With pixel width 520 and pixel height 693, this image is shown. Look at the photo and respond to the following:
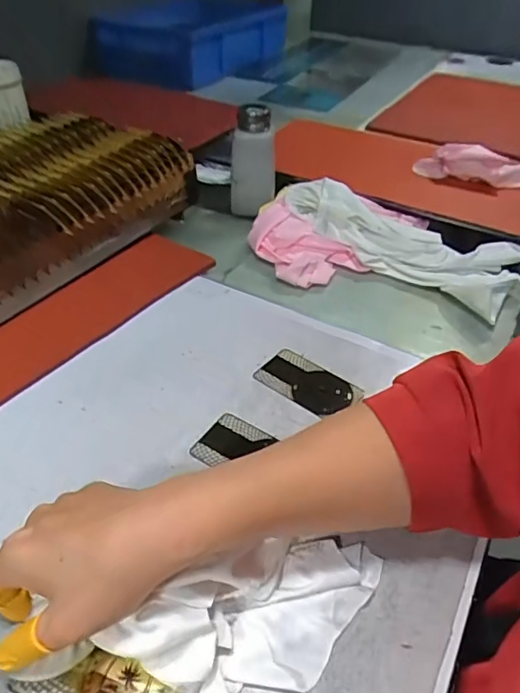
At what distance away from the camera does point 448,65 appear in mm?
1100

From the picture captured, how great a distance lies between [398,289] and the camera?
0.563m

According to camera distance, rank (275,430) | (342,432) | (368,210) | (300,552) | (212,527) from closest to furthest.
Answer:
(212,527) < (342,432) < (300,552) < (275,430) < (368,210)

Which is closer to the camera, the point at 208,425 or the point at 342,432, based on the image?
the point at 342,432

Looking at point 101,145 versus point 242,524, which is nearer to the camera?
point 242,524

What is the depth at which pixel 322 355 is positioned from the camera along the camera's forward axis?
1.549 ft

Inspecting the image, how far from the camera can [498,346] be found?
497 millimetres

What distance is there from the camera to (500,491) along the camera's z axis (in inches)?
10.61

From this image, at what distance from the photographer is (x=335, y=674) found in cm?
27.9

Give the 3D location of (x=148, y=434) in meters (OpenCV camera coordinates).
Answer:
(-0.086, 0.067, 0.400)

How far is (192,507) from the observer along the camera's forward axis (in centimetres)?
25.9

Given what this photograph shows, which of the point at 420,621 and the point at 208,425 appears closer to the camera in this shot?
the point at 420,621

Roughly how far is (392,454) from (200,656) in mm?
144

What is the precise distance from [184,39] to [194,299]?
2.209 feet

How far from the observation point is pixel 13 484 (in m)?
0.362

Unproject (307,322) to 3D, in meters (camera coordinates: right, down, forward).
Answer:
(0.046, -0.024, 0.510)

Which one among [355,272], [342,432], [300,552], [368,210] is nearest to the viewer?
[342,432]

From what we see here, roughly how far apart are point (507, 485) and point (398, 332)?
0.874 ft

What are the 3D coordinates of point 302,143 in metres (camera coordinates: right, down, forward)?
(0.079, -0.377, 0.966)

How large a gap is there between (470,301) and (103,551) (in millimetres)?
428

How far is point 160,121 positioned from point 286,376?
2.774 ft

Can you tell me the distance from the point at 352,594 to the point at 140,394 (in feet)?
0.737

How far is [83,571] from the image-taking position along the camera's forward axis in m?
0.243
